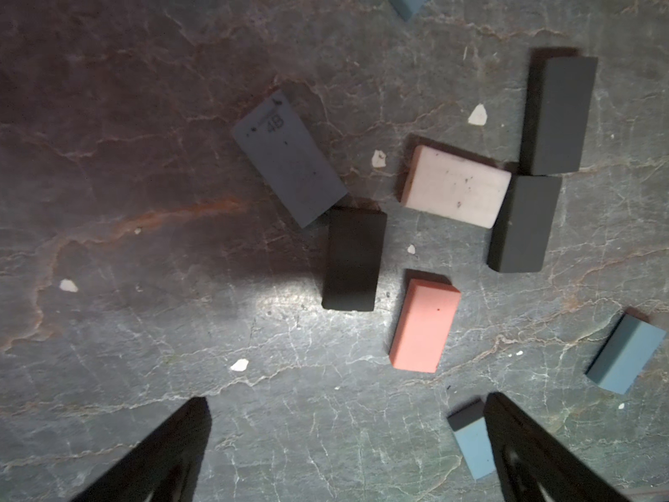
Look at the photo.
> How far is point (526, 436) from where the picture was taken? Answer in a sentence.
The camera is 72 mm from point (526, 436).
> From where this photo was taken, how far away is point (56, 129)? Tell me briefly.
Maybe 109 mm.
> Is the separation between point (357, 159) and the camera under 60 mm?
Nope.
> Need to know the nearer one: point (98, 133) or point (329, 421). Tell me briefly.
Should be point (98, 133).
